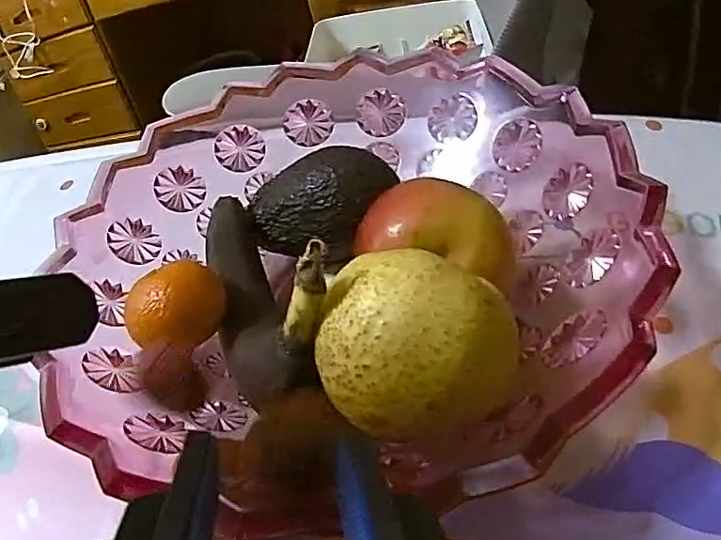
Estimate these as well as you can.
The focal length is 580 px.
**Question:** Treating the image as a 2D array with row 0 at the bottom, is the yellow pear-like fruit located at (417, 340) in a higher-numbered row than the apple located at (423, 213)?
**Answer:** no

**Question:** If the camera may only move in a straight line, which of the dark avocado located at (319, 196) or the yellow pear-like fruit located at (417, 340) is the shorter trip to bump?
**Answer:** the yellow pear-like fruit

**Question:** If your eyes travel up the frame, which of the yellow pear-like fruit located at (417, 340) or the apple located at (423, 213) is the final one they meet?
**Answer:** the apple

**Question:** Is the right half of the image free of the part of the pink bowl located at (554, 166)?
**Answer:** no

